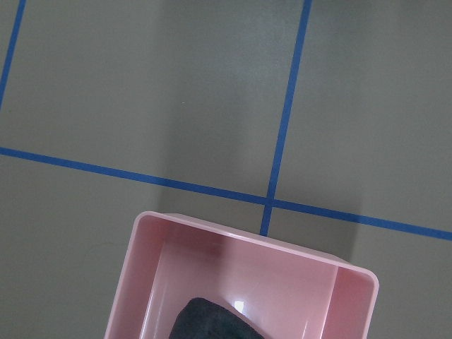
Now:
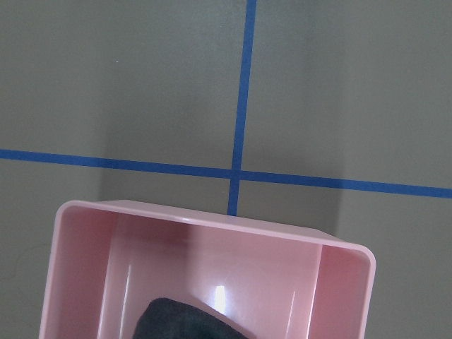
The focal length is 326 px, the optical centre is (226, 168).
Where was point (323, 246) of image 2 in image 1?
[338, 268]
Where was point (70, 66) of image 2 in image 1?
[146, 103]
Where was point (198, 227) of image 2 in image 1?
[234, 240]
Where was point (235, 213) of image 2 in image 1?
[266, 234]
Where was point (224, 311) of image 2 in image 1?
[250, 316]
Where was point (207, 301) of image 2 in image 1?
[236, 306]
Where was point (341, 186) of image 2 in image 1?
[357, 220]
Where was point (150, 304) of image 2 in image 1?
[189, 301]
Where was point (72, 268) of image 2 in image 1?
[138, 263]
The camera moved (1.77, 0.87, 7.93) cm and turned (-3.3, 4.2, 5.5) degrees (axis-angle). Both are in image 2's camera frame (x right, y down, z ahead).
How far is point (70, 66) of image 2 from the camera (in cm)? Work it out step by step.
In image 1: (146, 103)
Lens distortion: small
Without the rotation = (146, 103) rotated by (3.3, -4.2, -5.5) degrees = (112, 91)
Shift in x = 112 − 70 = 42 px
Pixels from centre = 112 − 226 = -114 px
Depth = (focal length × move right − pixels from centre × move ahead) / shift = (326 × 1.77 − (-114) × 7.93) / 42 = (577.02 − (-904.02)) / 42 = 1481.04 / 42 = 35.3 cm
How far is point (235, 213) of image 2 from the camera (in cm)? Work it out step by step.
In image 1: (266, 234)
Lens distortion: small
Without the rotation = (266, 234) rotated by (3.3, -4.2, -5.5) degrees = (247, 211)
Shift in x = 247 − 235 = 12 px
Pixels from centre = 247 − 226 = 21 px
Depth = (focal length × move right − pixels from centre × move ahead) / shift = (326 × 1.77 − 21 × 7.93) / 12 = (577.02 − 166.53) / 12 = 410.49 / 12 = 34.2 cm
